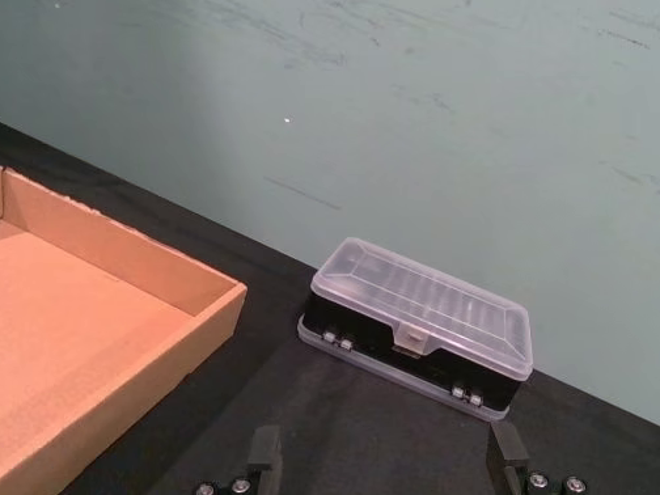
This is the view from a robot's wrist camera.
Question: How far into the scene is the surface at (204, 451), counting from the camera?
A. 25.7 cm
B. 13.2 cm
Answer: A. 25.7 cm

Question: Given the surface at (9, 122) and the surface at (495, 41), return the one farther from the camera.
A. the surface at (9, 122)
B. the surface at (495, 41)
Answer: A. the surface at (9, 122)

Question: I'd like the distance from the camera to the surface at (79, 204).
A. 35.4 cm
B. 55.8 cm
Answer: A. 35.4 cm

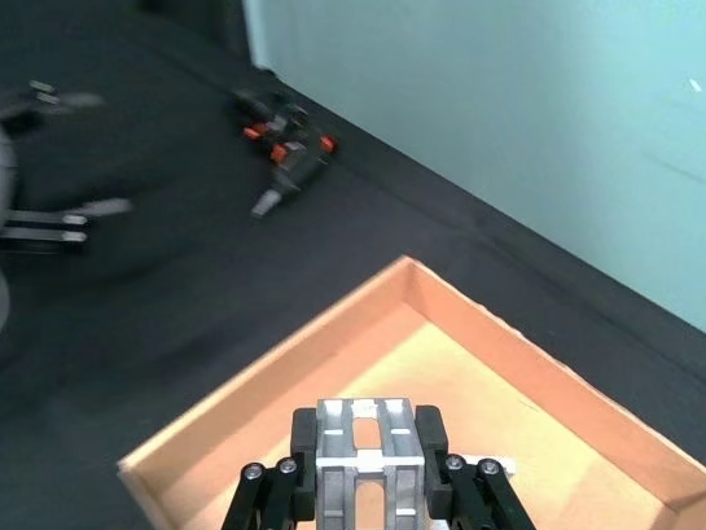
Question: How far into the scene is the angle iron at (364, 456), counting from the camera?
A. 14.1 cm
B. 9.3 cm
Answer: A. 14.1 cm

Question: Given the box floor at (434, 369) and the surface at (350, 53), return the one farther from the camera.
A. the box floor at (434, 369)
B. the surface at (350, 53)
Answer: B. the surface at (350, 53)

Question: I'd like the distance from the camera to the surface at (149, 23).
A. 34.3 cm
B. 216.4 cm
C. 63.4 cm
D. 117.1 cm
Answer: C. 63.4 cm

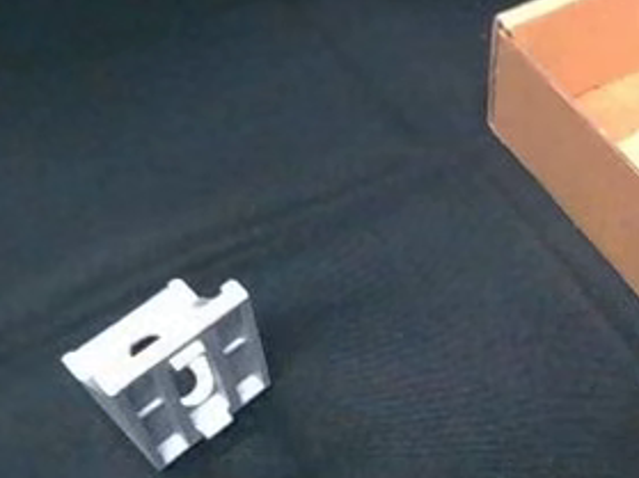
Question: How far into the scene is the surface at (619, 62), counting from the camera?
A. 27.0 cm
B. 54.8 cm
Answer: A. 27.0 cm

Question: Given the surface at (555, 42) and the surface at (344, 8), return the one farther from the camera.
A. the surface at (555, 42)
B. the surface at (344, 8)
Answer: B. the surface at (344, 8)

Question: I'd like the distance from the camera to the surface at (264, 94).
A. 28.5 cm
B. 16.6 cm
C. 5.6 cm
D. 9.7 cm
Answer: A. 28.5 cm

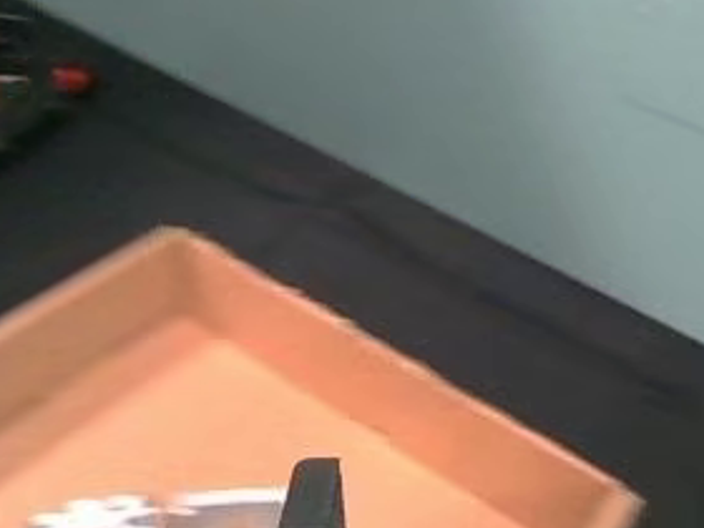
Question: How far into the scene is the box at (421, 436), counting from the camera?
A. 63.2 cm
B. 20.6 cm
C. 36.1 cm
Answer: C. 36.1 cm

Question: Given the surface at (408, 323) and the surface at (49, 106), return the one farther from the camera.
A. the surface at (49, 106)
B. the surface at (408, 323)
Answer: A. the surface at (49, 106)

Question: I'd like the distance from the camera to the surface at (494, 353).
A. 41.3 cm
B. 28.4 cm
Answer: A. 41.3 cm

